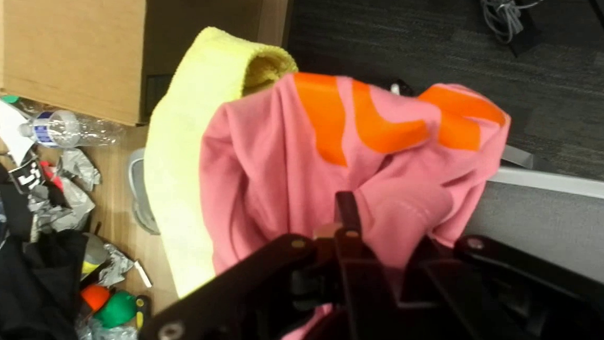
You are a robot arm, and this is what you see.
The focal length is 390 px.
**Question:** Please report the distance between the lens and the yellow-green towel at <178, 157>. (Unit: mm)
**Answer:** Roughly 227 mm.

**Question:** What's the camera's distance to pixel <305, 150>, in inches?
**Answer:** Roughly 6.7 in.

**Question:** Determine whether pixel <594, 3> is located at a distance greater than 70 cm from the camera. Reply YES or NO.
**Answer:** NO.

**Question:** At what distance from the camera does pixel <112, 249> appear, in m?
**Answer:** Roughly 0.743 m.

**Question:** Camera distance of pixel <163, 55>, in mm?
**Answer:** Roughly 354 mm.

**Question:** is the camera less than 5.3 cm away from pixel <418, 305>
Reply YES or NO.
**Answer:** NO.

